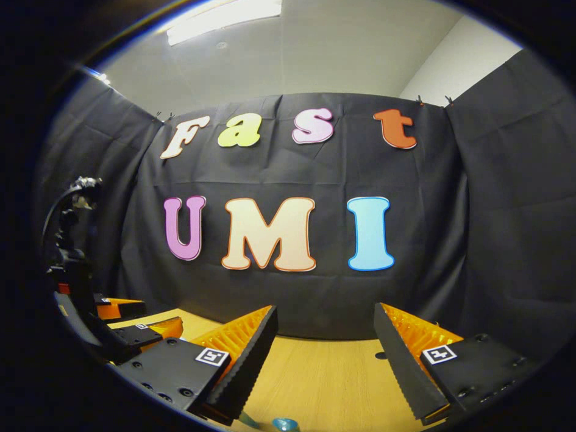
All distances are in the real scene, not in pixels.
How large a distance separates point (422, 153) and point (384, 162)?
210 mm

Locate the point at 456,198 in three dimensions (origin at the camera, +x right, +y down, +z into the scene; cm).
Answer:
(74.6, -9.8, 63.3)

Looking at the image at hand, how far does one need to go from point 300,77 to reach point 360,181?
2.06 m

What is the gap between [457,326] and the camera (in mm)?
507

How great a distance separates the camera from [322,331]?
0.64 meters

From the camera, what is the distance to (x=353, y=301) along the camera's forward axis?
63.9cm

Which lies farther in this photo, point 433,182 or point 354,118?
point 354,118

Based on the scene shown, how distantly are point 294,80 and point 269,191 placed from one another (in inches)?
81.56

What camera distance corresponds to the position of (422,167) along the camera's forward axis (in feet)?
2.26

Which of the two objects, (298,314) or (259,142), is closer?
(298,314)

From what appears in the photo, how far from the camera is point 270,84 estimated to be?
1.94m

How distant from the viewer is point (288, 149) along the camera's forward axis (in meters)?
0.84

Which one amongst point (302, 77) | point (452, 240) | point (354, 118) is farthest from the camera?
point (302, 77)

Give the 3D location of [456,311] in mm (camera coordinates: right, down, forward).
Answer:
(758, 519, 541)

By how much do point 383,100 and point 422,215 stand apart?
0.76m

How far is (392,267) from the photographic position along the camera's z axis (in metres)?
0.63

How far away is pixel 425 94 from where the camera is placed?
3.598 feet

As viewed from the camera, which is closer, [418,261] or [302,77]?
[418,261]

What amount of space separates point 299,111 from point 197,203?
70.8cm

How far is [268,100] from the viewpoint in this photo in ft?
3.09

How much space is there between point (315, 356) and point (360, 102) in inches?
52.31

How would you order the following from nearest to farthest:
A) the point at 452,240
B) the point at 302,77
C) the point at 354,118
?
the point at 452,240 → the point at 354,118 → the point at 302,77

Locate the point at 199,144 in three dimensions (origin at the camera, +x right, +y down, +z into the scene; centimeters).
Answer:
(-50.2, -43.7, 92.5)
